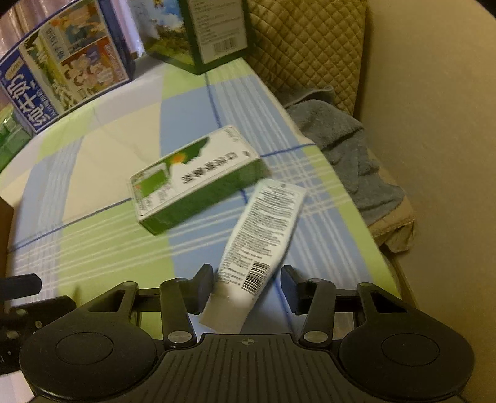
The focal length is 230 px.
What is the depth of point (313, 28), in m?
0.43
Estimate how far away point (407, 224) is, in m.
0.55
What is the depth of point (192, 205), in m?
0.19
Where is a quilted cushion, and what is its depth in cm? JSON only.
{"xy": [309, 44], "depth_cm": 47.1}
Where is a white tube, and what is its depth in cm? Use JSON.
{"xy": [259, 240], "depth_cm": 17.3}
